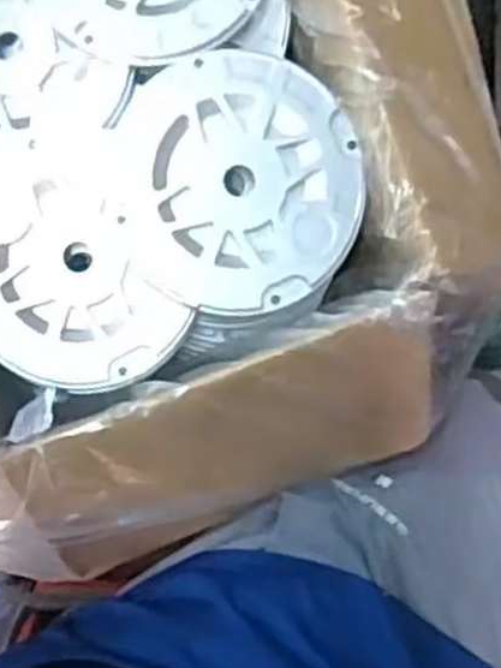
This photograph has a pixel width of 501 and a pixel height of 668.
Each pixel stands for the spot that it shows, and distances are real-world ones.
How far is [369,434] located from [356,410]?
0.026 metres

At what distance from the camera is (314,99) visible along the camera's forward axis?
545 mm

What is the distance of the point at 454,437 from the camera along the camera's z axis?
0.617m

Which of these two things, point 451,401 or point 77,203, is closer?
point 77,203

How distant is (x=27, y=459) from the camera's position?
481 mm

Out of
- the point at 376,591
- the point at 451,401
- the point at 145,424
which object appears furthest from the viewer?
the point at 451,401

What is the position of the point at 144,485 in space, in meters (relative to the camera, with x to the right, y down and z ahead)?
(-0.058, 0.084, 0.513)

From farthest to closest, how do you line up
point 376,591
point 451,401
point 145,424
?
point 451,401 > point 376,591 > point 145,424

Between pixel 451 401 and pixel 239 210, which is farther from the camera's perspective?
pixel 451 401

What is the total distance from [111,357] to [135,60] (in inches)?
6.47

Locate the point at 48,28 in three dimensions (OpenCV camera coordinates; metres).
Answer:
(-0.112, -0.164, 0.544)

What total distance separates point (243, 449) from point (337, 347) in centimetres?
7.8

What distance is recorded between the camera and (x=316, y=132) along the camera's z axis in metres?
0.545

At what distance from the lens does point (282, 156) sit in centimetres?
53.8

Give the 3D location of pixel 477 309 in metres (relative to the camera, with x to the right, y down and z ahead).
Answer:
(0.131, -0.011, 0.585)

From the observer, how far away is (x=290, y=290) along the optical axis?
0.531 metres

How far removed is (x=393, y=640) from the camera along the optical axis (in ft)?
1.760

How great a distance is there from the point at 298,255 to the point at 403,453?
145 mm

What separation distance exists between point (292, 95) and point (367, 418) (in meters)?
0.181

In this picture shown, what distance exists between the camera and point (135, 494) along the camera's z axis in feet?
1.682

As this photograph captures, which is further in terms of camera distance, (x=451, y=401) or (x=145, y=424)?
(x=451, y=401)

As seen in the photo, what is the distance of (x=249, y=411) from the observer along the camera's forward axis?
20.33 inches

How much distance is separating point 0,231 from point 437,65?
0.821 ft
